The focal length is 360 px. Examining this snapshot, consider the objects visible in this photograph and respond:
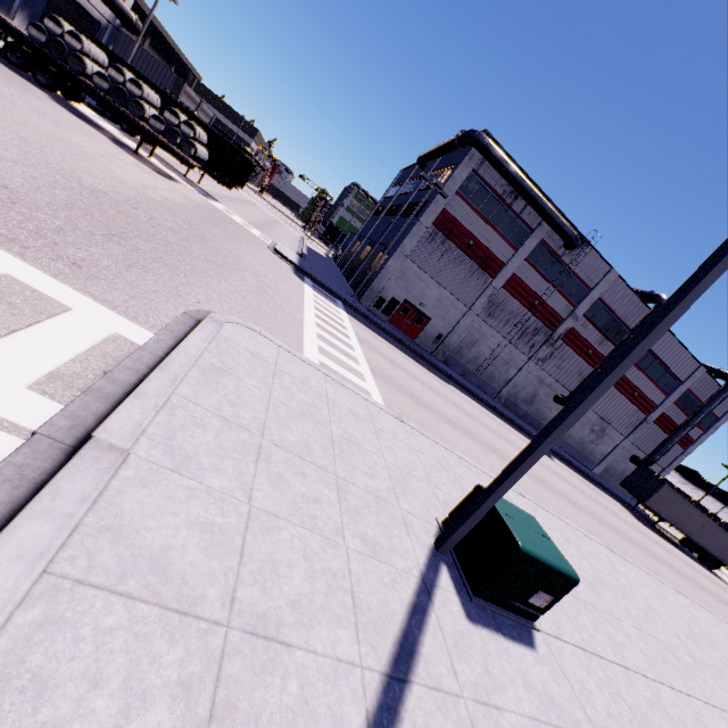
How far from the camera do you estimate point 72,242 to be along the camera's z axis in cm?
666

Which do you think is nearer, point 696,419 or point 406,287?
point 406,287

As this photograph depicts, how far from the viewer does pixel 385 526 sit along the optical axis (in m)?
5.11

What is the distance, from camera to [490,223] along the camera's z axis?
28.2 metres

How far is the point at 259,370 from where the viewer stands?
6668 millimetres

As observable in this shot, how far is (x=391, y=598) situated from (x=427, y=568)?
3.52 feet

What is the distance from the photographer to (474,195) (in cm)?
2739

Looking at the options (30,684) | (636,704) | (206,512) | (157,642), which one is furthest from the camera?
(636,704)

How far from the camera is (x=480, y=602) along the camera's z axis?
5.01 metres

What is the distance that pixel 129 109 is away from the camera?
733 inches

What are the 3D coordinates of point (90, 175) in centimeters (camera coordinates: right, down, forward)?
(-819, -564, 1090)

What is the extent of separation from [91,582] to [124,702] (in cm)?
73

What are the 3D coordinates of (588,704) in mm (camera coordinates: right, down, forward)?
(2936, 4453, 4758)

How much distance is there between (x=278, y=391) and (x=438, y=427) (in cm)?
792

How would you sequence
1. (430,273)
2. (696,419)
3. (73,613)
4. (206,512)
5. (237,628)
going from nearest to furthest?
(73,613) → (237,628) → (206,512) → (430,273) → (696,419)

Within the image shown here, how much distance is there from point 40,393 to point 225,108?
95155mm

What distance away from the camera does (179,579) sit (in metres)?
2.74

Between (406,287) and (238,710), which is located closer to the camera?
(238,710)

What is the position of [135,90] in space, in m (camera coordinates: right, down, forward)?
(-12.02, -14.42, 19.19)

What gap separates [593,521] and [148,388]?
19758mm

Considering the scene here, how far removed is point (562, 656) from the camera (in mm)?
5297

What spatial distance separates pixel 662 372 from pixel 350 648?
147 ft

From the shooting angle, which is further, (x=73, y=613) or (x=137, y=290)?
(x=137, y=290)
